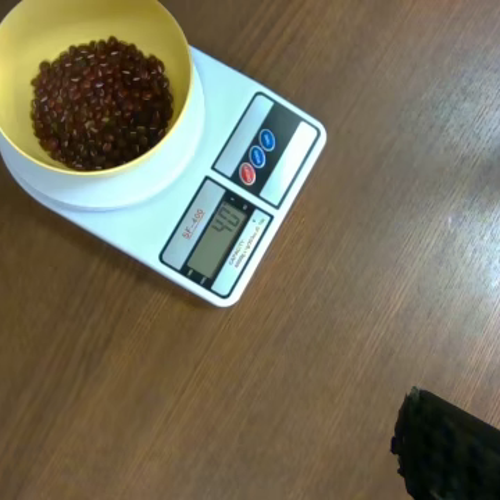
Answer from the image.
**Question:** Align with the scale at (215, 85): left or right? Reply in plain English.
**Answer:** It's right for the scale at (215, 85).

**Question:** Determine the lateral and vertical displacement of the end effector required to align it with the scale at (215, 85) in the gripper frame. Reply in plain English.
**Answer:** It's 1.5 cm right and 3.7 cm up.

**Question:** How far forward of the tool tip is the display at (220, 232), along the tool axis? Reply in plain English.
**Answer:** Approx. 21.6 cm.

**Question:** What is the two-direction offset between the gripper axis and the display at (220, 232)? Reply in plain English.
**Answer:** You'd move 1.7 cm right and 5.4 cm down.

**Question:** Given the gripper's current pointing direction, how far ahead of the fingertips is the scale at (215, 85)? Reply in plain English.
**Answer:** 27.1 cm.

